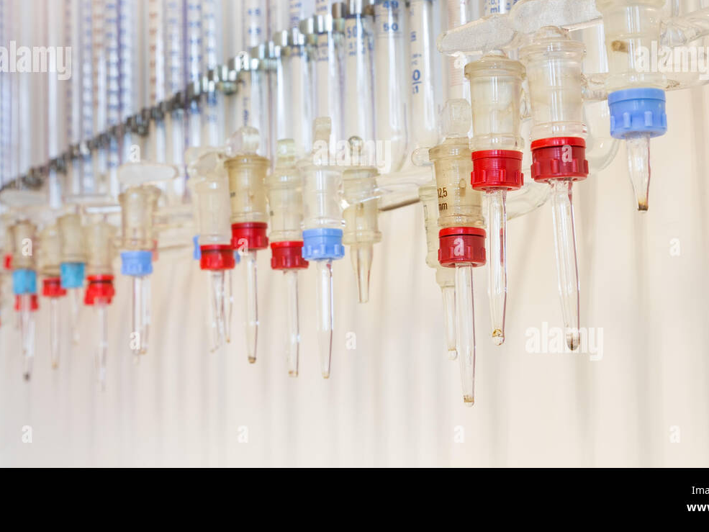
**How much does the burette outflow nozzle at (560, 151) measure along its longest side?
1: 10.2 cm
2: 24.7 cm
3: 15.9 cm
4: 6.6 cm**
1

**Find the true width of the burette outflow nozzle at (560, 151). (Unit: cm)**
1.7 cm

